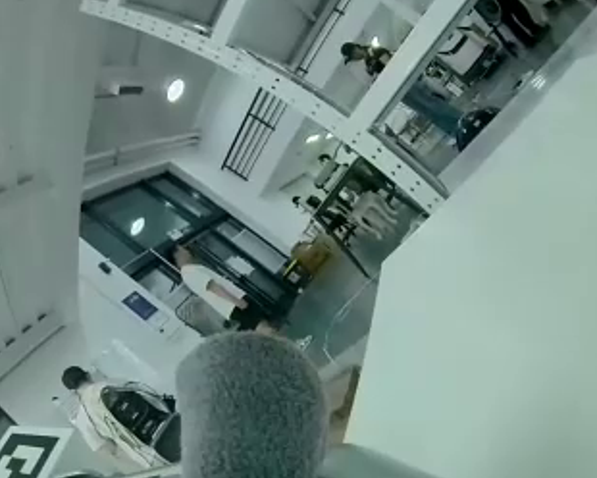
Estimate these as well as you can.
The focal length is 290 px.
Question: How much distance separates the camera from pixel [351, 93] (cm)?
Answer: 648

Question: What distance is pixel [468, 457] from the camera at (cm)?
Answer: 15

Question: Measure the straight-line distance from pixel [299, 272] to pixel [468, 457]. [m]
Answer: 5.78

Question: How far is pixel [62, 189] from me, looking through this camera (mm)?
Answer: 1923

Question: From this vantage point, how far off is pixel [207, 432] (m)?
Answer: 0.06

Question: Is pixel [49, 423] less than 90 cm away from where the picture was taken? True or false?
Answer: false

